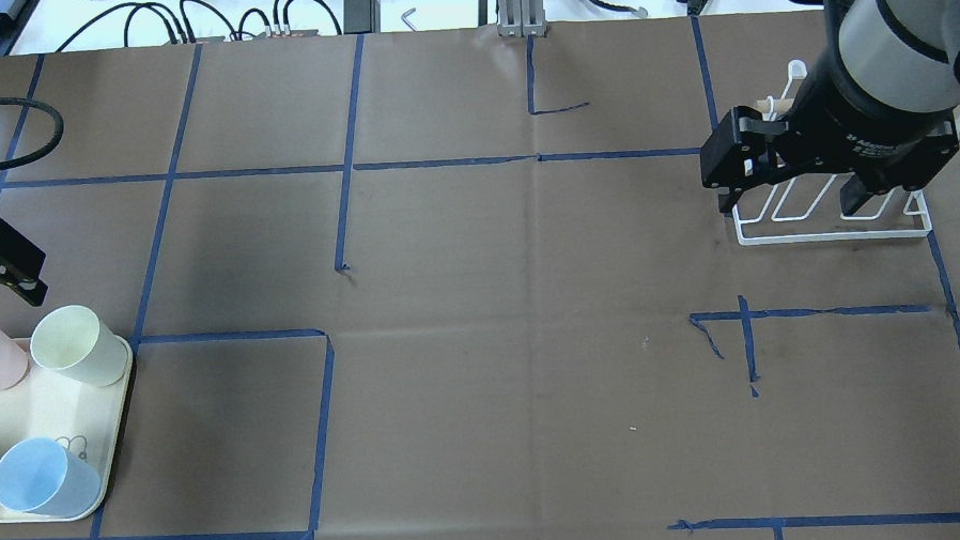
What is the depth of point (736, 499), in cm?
78.9
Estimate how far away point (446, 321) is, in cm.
89.6
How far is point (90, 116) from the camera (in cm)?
105.6
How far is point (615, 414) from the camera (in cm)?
83.4
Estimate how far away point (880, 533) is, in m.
0.77
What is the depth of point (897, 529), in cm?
76.7
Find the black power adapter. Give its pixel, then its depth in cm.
(361, 2), 121.6 cm
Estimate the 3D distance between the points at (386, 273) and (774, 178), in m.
0.55
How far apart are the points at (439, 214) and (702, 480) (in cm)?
45.7
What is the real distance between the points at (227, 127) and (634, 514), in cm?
75.4
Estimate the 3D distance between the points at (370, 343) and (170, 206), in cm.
34.9
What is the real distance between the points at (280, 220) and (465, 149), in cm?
25.8
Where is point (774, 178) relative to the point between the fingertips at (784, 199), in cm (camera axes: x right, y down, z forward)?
-3.0, -0.2, -6.7
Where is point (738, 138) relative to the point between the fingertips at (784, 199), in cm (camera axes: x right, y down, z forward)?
-6.4, -1.9, -10.0
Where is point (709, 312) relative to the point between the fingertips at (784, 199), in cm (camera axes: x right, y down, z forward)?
2.6, 7.5, 31.9
